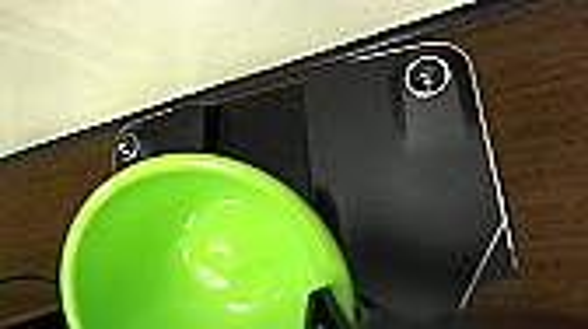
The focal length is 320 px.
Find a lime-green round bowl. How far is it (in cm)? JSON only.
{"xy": [201, 250], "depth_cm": 17.6}
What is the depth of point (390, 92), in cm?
43.1
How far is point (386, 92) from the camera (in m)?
0.43
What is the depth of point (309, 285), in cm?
15.7
